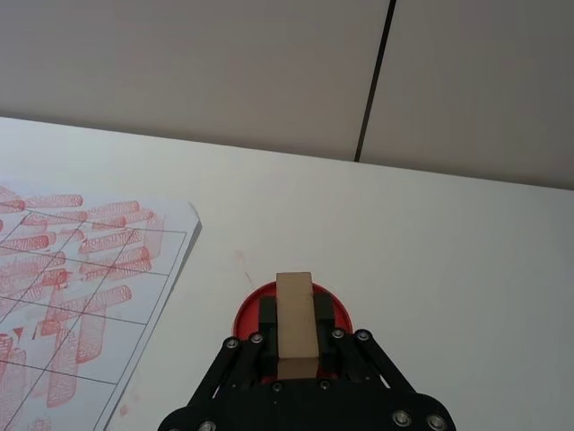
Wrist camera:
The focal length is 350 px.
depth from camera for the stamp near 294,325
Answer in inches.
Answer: 6.2in.
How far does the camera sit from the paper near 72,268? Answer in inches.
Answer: 8.8in.
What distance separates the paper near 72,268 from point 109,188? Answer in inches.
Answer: 3.0in.
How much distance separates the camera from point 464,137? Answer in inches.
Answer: 11.4in.
